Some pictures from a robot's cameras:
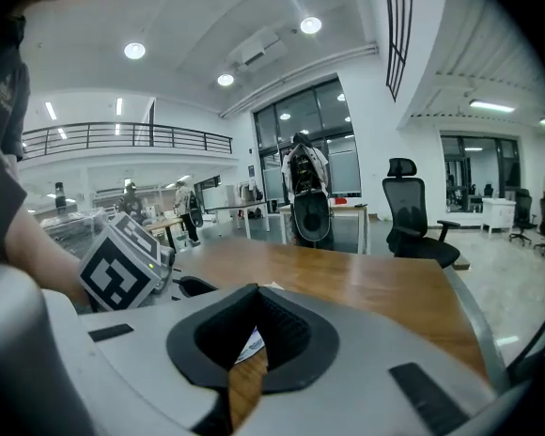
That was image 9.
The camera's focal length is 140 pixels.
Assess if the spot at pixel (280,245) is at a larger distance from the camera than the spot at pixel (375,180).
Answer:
nope
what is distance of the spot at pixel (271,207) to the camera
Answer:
roughly 5.11 metres
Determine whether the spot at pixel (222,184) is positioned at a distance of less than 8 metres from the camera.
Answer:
yep
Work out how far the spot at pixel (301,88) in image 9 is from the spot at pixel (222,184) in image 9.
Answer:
roughly 4.60 metres
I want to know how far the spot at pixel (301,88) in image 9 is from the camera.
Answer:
roughly 3.32 metres
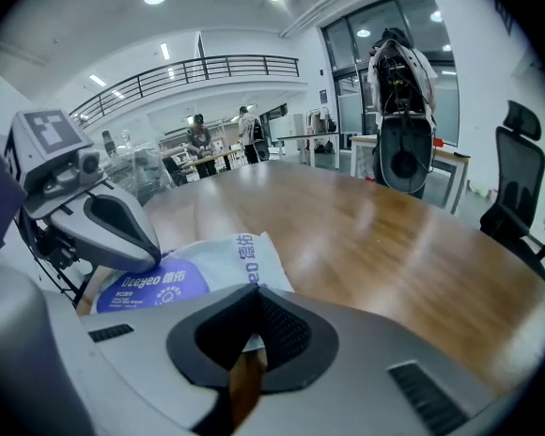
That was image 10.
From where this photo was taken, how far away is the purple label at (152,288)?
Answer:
roughly 0.09 metres
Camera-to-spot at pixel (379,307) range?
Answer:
roughly 0.09 metres
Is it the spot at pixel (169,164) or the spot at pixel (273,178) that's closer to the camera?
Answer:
the spot at pixel (273,178)
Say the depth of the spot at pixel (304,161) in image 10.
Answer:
roughly 3.56 metres
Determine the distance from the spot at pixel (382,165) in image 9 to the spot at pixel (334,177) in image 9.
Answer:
roughly 1.27 metres
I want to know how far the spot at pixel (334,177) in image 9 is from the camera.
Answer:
roughly 3.76 metres
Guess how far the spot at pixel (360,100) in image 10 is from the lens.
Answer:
roughly 2.74 metres
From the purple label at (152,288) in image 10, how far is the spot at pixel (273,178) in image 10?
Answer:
roughly 0.38 metres
